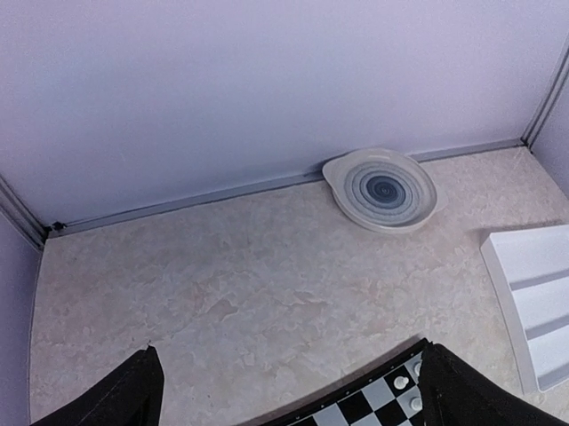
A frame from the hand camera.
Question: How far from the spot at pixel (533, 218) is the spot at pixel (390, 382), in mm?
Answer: Straight line: 449 mm.

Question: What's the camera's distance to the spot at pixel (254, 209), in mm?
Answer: Estimated at 513 mm.

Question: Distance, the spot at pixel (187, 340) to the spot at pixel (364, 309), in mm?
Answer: roughly 242 mm

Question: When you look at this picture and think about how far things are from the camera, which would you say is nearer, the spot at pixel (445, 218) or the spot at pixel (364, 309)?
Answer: It's the spot at pixel (364, 309).

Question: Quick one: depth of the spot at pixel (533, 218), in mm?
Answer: Its depth is about 492 mm.

